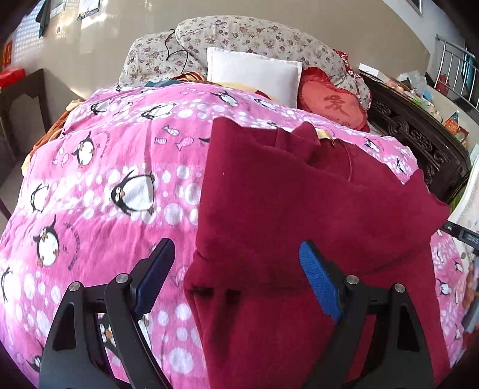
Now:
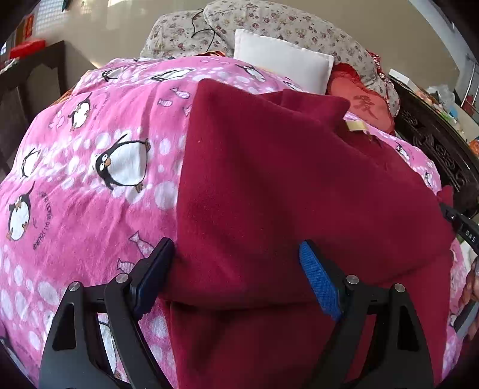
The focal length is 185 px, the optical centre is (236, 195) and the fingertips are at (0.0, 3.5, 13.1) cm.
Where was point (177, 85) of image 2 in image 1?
[166, 123]
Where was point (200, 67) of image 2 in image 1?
[181, 100]
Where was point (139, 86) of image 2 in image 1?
[134, 125]
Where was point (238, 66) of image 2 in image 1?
[213, 94]
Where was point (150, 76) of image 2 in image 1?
[139, 113]
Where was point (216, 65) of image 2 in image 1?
[194, 96]
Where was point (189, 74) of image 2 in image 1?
[174, 110]
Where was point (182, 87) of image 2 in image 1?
[171, 125]
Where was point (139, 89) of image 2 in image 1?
[136, 128]
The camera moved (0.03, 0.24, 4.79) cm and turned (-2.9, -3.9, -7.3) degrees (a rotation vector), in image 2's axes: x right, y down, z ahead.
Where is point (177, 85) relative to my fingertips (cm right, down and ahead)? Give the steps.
Match in image 1: (166, 123)
Lens distortion: too large to triangulate
Estimated depth ≈ 15.3 cm
Right of the camera ≈ -5.9 cm
Down from the camera ≈ -11.0 cm
Offset = (right, down, depth) − fingertips = (-5.9, -11.0, 15.3) − (0.0, 3.5, 13.1) = (-5.9, -14.5, 2.2) cm
Between the fingers? no
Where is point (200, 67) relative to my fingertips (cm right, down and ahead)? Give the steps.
Match in image 1: (181, 100)
Lens distortion: too large to triangulate
Estimated depth ≈ 19.7 cm
Right of the camera ≈ -4.8 cm
Down from the camera ≈ -16.9 cm
Offset = (right, down, depth) − fingertips = (-4.8, -16.9, 19.7) − (0.0, 3.5, 13.1) = (-4.8, -20.4, 6.6) cm
Between the fingers? no
